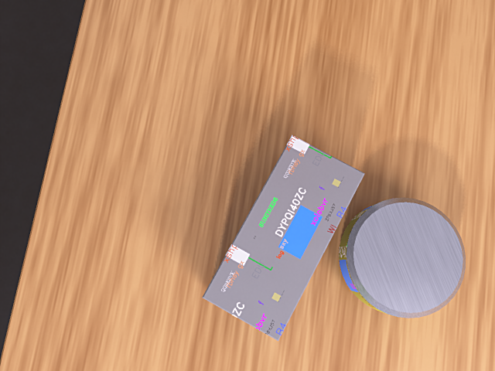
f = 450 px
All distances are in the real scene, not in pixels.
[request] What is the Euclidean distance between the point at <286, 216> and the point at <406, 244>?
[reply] 0.091 meters
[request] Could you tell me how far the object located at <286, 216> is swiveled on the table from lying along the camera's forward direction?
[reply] 28°
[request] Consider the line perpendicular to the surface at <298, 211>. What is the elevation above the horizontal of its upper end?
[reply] 90°
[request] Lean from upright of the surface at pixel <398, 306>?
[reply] 89°
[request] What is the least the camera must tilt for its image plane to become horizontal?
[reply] 10°
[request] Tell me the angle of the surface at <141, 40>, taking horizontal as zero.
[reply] 0°
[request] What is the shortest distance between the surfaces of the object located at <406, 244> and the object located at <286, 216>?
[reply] 0.013 meters
